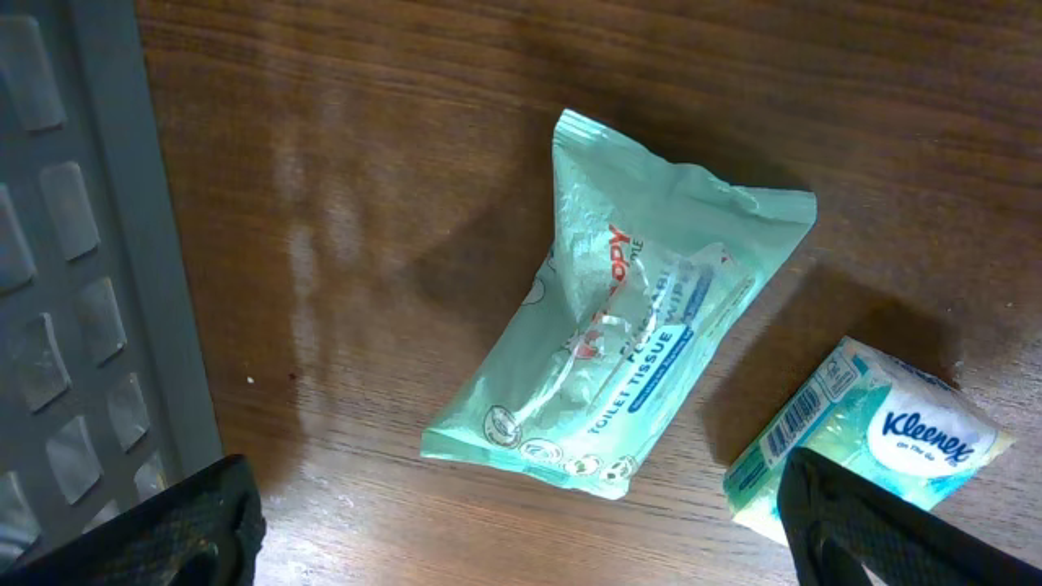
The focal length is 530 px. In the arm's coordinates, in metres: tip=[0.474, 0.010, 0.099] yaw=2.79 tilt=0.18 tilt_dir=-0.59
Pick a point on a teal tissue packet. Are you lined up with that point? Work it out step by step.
Teal tissue packet: at (674, 241)
Where the gripper would land: (562, 304)
Offset right in the image ≈ 0.030 m
Offset up in the image ≈ 0.025 m
Image right, in the arm's axes = (cos(yaw), sin(yaw)) = (cos(2.79), sin(2.79)) = (-0.939, 0.344)
Image up, in the arm's axes = (-sin(yaw), cos(yaw)) = (-0.344, -0.939)
Move = offset right · image right + offset up · image up = 0.030 · (-0.939, 0.344) + 0.025 · (-0.344, -0.939) = (-0.037, -0.013) m
Goal = tip + move = (0.474, 0.010) + (-0.037, -0.013) = (0.437, -0.003) m
Length of the move = √((-0.037)² + (-0.013)²) = 0.039 m
Lined up (within 0.02 m)? 0.039 ≥ 0.02, so no
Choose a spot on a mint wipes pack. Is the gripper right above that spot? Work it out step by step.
Mint wipes pack: at (873, 414)
Where the gripper would land: (562, 304)
Offset right in the image ≈ 0.097 m
Offset up in the image ≈ -0.027 m
Image right, in the arm's axes = (cos(yaw), sin(yaw)) = (cos(2.79), sin(2.79)) = (-0.939, 0.344)
Image up, in the arm's axes = (-sin(yaw), cos(yaw)) = (-0.344, -0.939)
Move = offset right · image right + offset up · image up = 0.097 · (-0.939, 0.344) + (-0.027) · (-0.344, -0.939) = (-0.082, 0.059) m
Goal = tip + move = (0.474, 0.010) + (-0.082, 0.059) = (0.392, 0.069) m
Length of the move = √((-0.082)² + 0.059²) = 0.101 m
Lined up (within 0.02 m)? 0.101 ≥ 0.02, so no
